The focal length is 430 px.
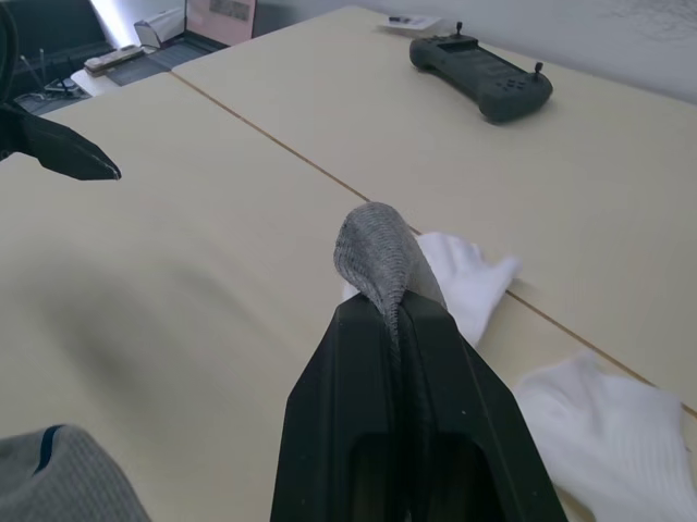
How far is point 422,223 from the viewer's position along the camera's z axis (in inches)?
14.72

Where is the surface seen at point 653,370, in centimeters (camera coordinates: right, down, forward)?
(19.5, 6.9, 26.6)

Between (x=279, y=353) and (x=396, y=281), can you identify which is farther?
(x=279, y=353)

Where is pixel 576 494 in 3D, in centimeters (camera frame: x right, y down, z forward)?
(12.2, 12.3, 22.2)

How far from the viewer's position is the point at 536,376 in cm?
26.7

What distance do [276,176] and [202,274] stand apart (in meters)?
0.139

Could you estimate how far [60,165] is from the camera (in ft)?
0.798

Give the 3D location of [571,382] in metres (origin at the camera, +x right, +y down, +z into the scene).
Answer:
(0.140, 0.076, 0.262)

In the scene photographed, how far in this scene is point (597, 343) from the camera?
0.927ft

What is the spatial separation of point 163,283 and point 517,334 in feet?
0.896

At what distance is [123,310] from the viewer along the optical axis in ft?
1.076

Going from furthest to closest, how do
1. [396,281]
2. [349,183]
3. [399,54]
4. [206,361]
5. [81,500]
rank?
[399,54], [349,183], [206,361], [81,500], [396,281]

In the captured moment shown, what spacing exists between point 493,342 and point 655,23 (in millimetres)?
468

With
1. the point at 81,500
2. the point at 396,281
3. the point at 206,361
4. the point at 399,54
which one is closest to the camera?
the point at 396,281

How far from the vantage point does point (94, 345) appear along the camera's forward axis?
1.008 ft

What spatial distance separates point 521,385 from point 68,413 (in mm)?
288

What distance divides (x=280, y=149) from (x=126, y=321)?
246 mm

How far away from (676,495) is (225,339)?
27.9cm

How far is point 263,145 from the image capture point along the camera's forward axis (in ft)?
1.582

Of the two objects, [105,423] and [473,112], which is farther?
[473,112]

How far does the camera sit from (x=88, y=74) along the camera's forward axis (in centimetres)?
100.4

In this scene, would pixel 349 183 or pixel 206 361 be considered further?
pixel 349 183

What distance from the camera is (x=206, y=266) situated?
355 mm
